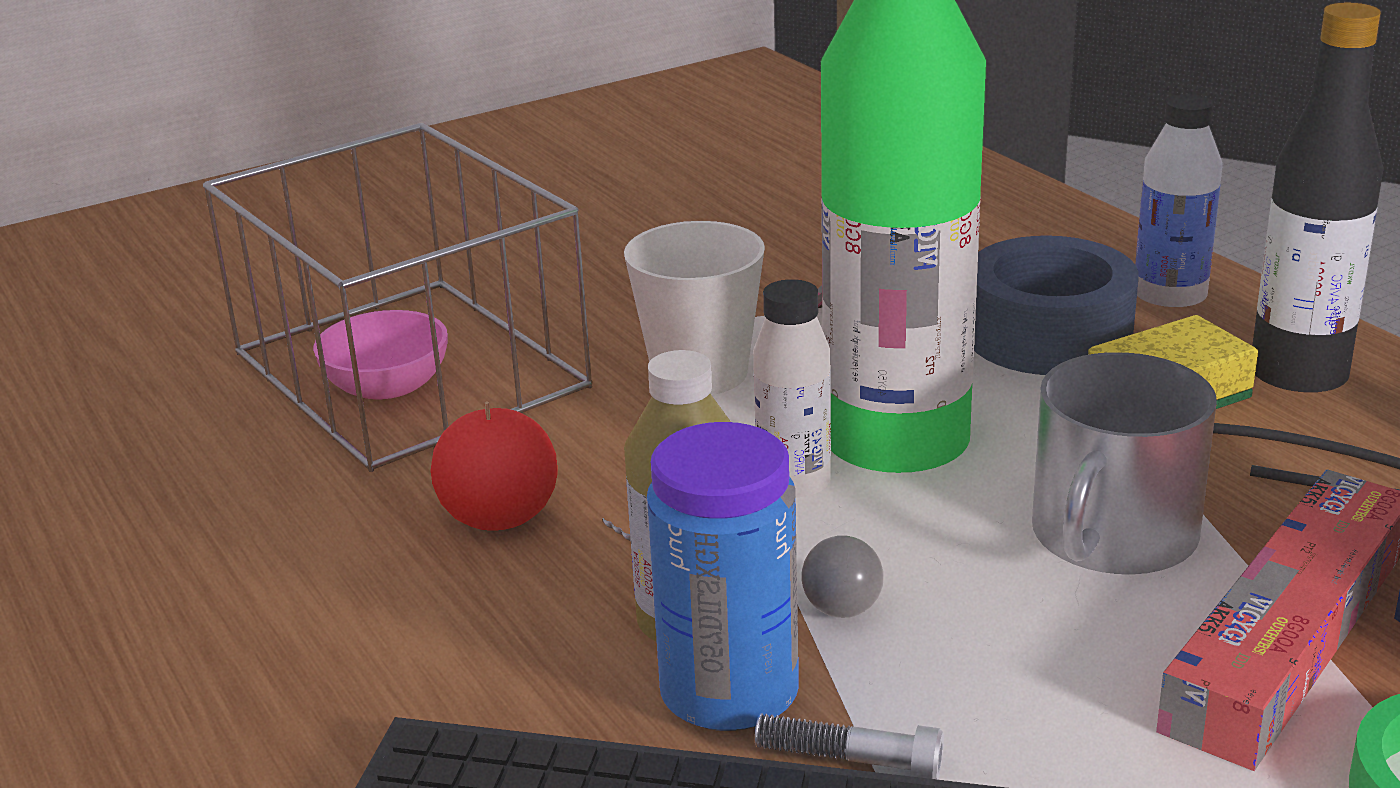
From this vantage point, how far off is the cup at pixel <700, 302>? Answer in a sentence.
The cup at pixel <700, 302> lies at roughly 1045mm from the camera.
Depth-wise, the bowl at pixel <383, 350> or the mug at pixel <1122, 474>: which comes first? Answer in a sentence.
Of the bowl at pixel <383, 350> and the mug at pixel <1122, 474>, the shallower in depth is the mug.
Looking at this photo, what's the depth of the bottle at pixel <1322, 216>? Answer in a sentence.
The bottle at pixel <1322, 216> is at a depth of 1006mm.
depth of the spot at <1033, 449>
Answer in a sentence.
The depth at the spot at <1033, 449> is 1017mm.
The spot at <1175, 242> nearer to the lens than the spot at <1340, 617>? Yes or no?
No
